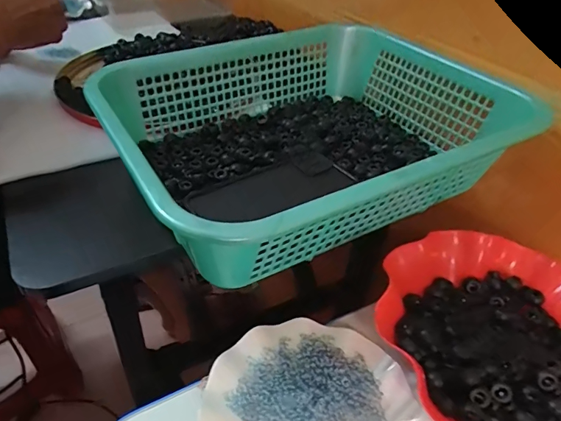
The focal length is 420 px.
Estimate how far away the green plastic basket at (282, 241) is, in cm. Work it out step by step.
Edges: (190, 259), (549, 106)
Actual span ~ 41.4 cm
Span in the image = sqrt((549 - 190)**2 + (259 - 106)**2) = 390 px
Distance = focal length * actual span / span in the image = 420 * 41.4 / 390 = 44.6 cm
